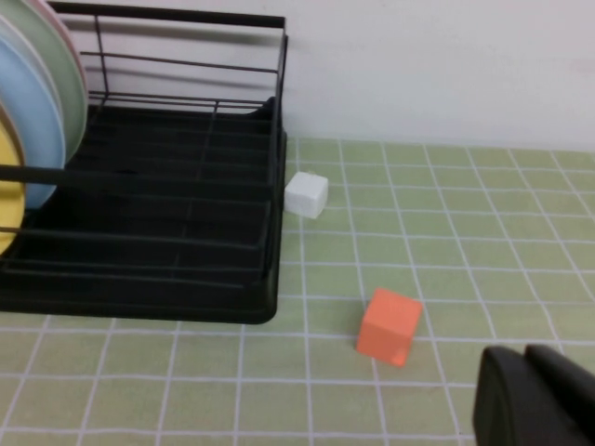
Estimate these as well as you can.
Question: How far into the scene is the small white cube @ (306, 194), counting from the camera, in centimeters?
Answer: The camera is 56 cm from the small white cube @ (306, 194).

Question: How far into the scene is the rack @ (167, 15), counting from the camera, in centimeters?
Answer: The camera is 62 cm from the rack @ (167, 15).

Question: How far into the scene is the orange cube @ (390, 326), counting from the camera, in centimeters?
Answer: The camera is 41 cm from the orange cube @ (390, 326).

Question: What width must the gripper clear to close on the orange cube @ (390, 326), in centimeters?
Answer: It measures about 4 cm.

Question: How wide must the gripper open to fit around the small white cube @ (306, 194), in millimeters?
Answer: Looks like 46 mm.

